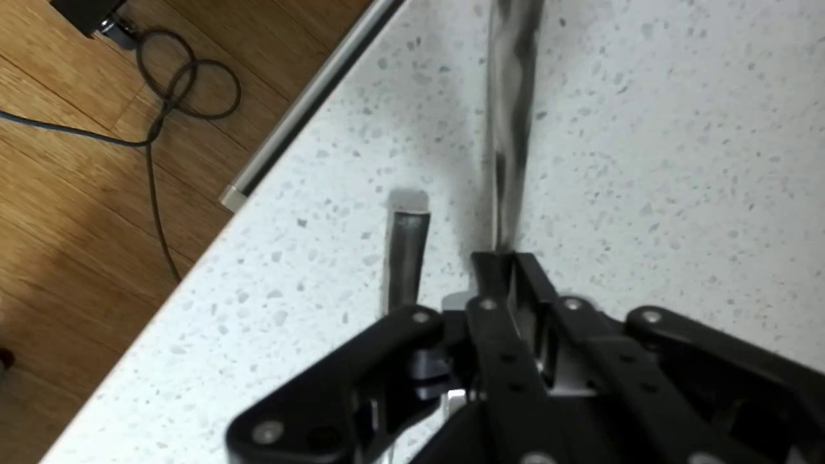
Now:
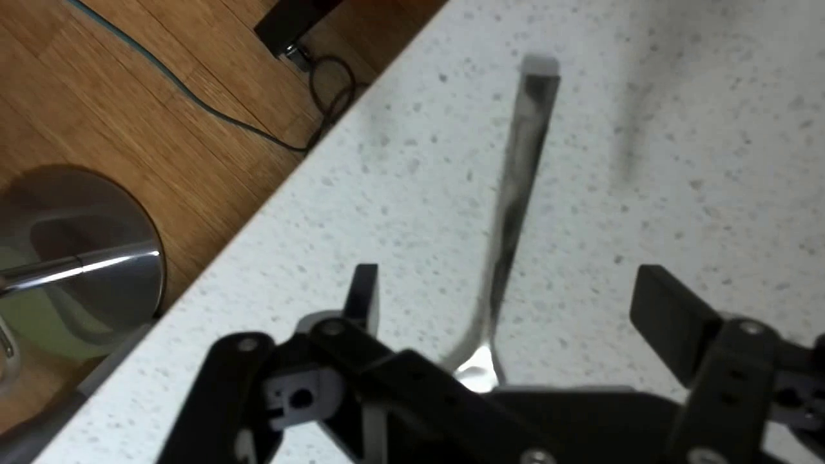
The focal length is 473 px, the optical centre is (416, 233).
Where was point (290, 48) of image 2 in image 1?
[105, 23]
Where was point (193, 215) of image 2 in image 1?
[14, 230]
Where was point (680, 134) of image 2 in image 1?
[546, 251]
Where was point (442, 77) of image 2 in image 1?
[298, 222]
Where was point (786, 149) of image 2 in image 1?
[635, 253]
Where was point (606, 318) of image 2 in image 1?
hidden
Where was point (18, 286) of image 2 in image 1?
out of view
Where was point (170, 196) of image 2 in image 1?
out of view
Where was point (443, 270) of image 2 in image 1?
hidden
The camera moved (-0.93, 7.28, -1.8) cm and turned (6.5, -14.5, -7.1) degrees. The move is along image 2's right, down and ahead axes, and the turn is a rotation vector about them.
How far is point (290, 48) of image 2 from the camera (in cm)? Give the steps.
Match in image 1: (105, 23)
Lens distortion: small
Corrected for the turn = (105, 23) rotated by (-6.5, 14.5, 7.1) degrees = (283, 79)
Parallax in y = 79 - 48 = 31 px
Pixels from centre = 79 - 233 = -154 px
Depth = (focal length · move down - pixels from centre · move ahead) / parallax = (473 · 7.28 - (-154) · (-1.8)) / 31 = (3443.44 - 277.2) / 31 = 3166.24 / 31 = 102.1 cm
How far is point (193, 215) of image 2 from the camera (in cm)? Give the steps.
Match in image 1: (14, 230)
Lens distortion: small
Corrected for the turn = (14, 230) rotated by (-6.5, 14.5, 7.1) degrees = (186, 245)
Parallax in y = 245 - 215 = 30 px
Pixels from centre = 245 - 233 = 12 px
Depth = (focal length · move down - pixels from centre · move ahead) / parallax = (473 · 7.28 - 12 · (-1.8)) / 30 = (3443.44 - (-21.6)) / 30 = 3465.04 / 30 = 115.5 cm
